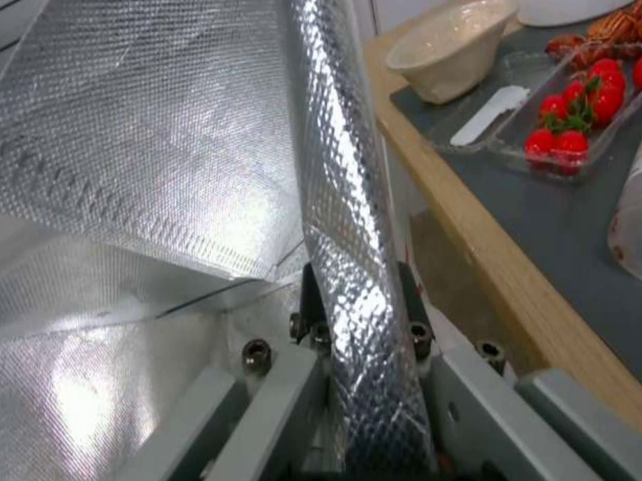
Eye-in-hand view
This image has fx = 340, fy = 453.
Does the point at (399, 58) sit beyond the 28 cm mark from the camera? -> Yes
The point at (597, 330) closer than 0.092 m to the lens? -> No
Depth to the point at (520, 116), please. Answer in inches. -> Approximately 15.3 in.
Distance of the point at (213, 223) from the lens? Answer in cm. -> Roughly 18.6 cm from the viewpoint.
